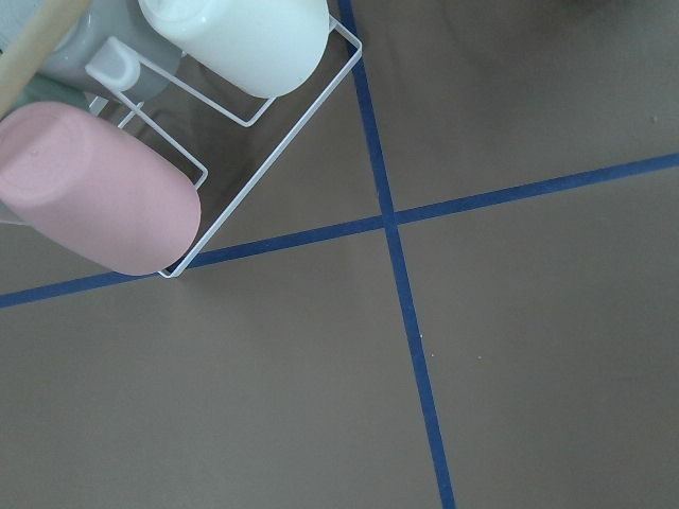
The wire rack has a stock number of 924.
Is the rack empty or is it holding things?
The rack is holding several cups.
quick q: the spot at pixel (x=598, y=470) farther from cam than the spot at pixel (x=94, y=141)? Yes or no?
Yes
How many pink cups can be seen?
There is one pink cup.
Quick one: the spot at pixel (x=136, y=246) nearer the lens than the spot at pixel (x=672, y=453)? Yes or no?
Yes
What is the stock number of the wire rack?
The wire rack's stock number is 924.
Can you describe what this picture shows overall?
A white wire rack holding cups in pink, white and greyish colours sits in the upper left. The rest of the view is mostly a bare grey-brown tiled surface with blue lines between the tiles. Part of a light tan, stick-like object crosses the top left corner.
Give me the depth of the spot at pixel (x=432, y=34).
369 mm
